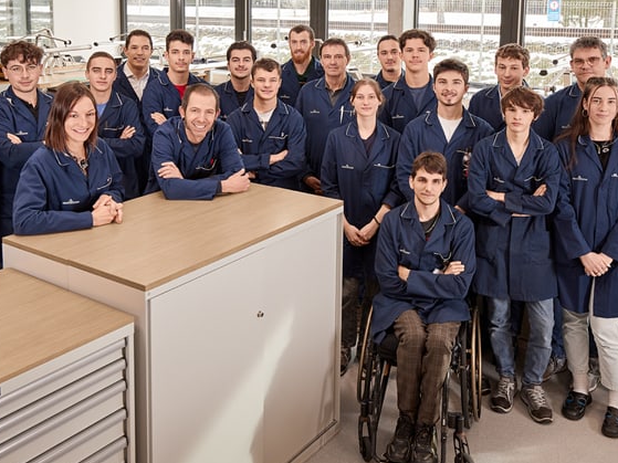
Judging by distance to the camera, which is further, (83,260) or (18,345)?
(83,260)

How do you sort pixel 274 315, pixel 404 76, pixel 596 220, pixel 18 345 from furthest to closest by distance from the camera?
pixel 404 76 > pixel 596 220 > pixel 274 315 > pixel 18 345

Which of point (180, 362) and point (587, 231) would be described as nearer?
point (180, 362)

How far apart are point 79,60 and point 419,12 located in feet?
12.4

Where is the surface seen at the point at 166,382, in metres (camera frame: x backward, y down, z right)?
(-2.39, 0.45, -0.42)

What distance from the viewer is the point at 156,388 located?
235cm

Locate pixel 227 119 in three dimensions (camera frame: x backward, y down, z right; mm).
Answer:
(-4297, -595, -436)

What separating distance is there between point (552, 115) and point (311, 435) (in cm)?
198

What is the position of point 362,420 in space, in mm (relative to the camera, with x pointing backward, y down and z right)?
(-3153, 737, 207)

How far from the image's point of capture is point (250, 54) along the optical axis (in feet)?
15.6

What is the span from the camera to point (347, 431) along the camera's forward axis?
3.45 m

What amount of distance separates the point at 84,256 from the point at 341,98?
7.58 feet

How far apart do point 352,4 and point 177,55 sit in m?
3.36

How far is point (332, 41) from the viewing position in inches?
178

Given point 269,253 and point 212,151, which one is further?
point 212,151

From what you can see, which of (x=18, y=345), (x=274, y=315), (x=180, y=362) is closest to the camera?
(x=18, y=345)

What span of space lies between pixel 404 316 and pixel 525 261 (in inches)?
25.0

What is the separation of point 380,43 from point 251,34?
3.90m

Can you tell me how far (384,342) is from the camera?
10.5 ft

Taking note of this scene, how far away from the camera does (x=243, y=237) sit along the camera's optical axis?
2713 millimetres

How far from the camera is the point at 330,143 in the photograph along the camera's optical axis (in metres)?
3.91

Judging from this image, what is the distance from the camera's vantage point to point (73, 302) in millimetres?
2357

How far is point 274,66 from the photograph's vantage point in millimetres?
4115
